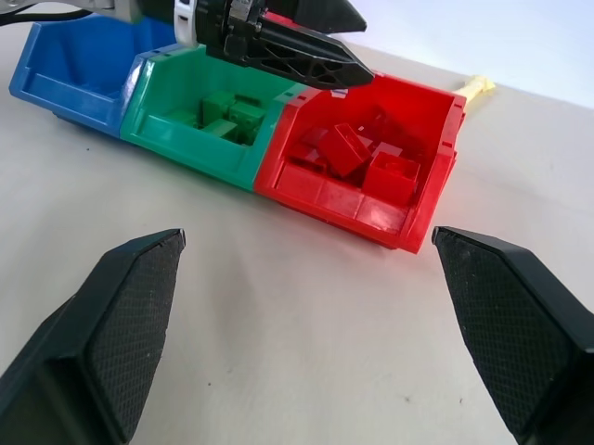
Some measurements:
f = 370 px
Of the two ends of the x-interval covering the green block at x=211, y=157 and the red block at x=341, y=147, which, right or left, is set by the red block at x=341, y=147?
right

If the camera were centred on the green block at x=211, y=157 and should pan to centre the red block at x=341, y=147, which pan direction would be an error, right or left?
left

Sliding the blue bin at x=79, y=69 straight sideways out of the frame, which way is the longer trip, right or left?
right

